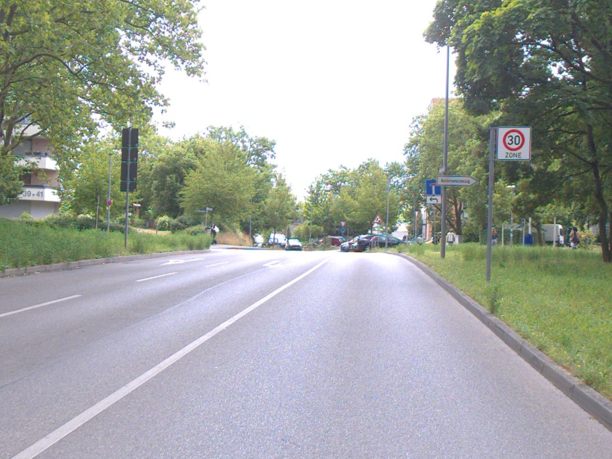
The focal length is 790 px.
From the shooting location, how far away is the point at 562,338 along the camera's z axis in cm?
890

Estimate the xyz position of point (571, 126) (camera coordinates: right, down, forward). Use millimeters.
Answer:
(9013, -3365, 27602)

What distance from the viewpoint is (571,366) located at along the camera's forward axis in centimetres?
759

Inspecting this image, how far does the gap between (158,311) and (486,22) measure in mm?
10008

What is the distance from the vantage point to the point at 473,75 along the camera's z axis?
18.5 meters

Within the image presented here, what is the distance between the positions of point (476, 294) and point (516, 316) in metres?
2.85

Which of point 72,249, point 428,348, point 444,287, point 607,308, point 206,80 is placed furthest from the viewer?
point 206,80

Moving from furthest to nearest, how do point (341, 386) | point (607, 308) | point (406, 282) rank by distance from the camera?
point (406, 282) > point (607, 308) > point (341, 386)

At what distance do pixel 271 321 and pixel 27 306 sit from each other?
12.6 feet

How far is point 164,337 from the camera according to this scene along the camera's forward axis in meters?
9.24

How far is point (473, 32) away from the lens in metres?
18.1

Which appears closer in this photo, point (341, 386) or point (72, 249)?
point (341, 386)

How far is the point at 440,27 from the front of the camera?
20.7 meters

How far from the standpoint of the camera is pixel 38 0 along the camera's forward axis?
43.5ft

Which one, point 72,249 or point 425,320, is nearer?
point 425,320

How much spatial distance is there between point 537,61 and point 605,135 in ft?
11.8

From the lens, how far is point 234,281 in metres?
16.8

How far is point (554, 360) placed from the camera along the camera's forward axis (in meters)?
8.02

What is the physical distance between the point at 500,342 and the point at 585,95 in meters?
17.6

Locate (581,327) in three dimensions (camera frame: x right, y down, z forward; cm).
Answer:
(316, 107, 942)

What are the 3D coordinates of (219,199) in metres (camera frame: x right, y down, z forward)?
(-7.13, -2.35, 64.74)

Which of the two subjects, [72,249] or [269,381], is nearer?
[269,381]

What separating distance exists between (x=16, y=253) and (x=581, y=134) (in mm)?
20055
